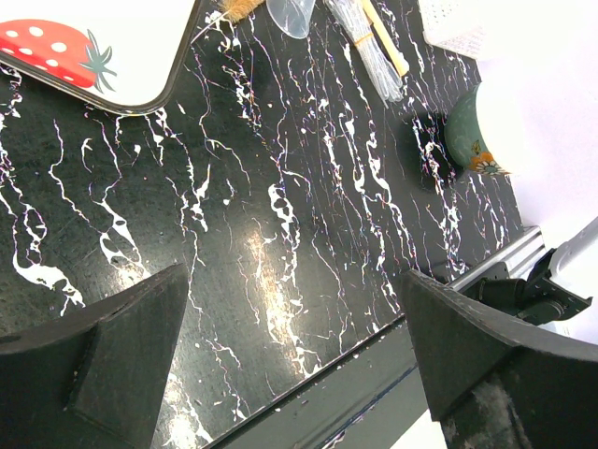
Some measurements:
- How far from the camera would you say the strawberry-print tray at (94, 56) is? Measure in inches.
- 12 inches
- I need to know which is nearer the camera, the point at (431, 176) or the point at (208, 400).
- the point at (208, 400)
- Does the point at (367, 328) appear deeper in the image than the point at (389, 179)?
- no
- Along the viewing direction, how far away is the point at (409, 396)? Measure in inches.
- 18 inches
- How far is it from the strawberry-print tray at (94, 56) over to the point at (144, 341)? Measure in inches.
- 11 inches
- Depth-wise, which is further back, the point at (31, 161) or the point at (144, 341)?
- the point at (31, 161)
